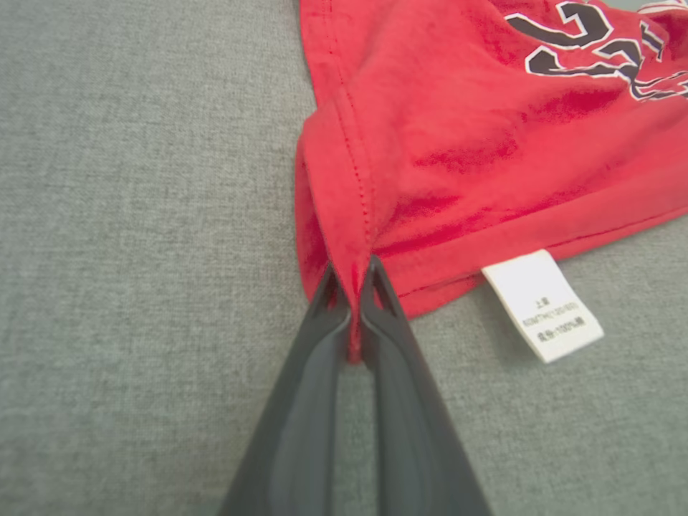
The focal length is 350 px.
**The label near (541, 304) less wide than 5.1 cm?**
Yes

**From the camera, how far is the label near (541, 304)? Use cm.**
Roughly 10.9 cm

